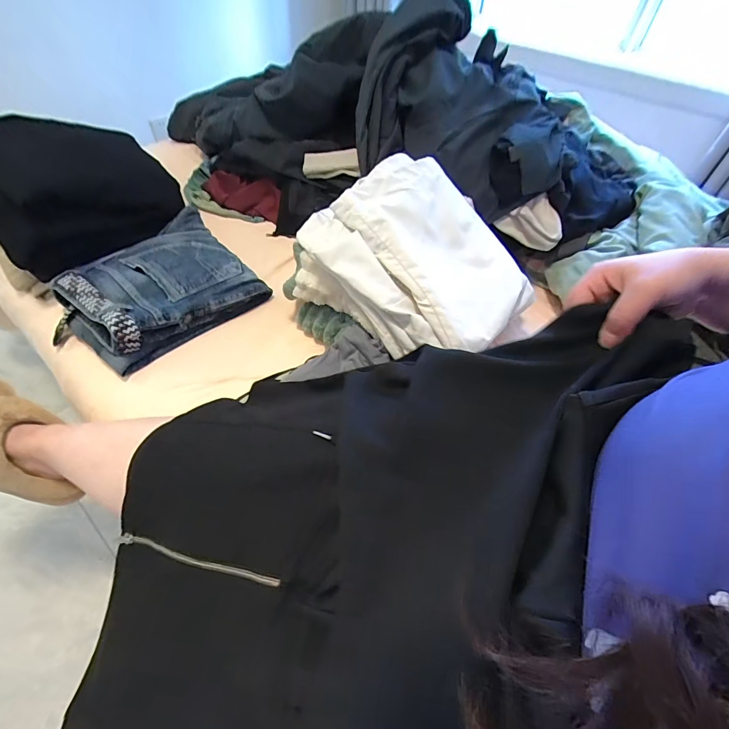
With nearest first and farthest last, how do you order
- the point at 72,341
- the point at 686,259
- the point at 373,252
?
the point at 686,259, the point at 373,252, the point at 72,341

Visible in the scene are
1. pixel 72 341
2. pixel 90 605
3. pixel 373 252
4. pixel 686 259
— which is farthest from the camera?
pixel 90 605

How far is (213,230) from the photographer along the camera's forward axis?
0.903 m

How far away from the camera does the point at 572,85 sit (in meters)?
1.343

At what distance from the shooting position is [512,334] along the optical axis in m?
0.761

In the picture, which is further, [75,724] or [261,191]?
[261,191]

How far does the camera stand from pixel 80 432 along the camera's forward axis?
560 mm

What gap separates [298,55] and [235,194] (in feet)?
1.070

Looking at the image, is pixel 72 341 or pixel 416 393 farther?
pixel 72 341

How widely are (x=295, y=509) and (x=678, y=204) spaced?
857 mm

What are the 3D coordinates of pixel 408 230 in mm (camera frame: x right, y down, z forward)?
(71, -216, 608)

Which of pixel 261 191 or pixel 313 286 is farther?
pixel 261 191

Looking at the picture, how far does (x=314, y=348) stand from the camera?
2.379 feet

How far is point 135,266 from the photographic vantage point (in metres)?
0.704

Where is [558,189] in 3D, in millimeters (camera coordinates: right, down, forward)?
(405, -365, 784)

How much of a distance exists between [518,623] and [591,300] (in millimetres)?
270

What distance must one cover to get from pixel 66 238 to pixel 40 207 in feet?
0.191

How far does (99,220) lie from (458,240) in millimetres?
689

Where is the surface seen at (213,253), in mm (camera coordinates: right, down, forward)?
(-314, -230, 780)

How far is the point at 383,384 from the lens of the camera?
404mm

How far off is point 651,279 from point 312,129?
920 millimetres

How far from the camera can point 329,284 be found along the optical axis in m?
0.608

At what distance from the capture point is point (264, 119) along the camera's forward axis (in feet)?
3.165
